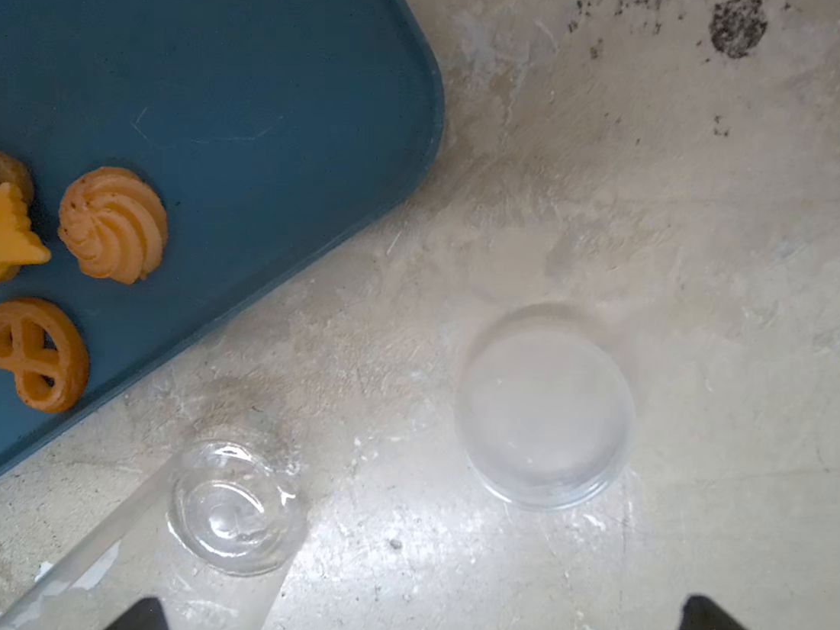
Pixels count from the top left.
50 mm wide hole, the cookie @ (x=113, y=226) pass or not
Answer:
Yes
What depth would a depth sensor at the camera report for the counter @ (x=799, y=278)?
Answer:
181 mm
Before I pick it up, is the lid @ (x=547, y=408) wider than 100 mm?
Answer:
No
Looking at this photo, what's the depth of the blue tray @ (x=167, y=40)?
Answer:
191 mm
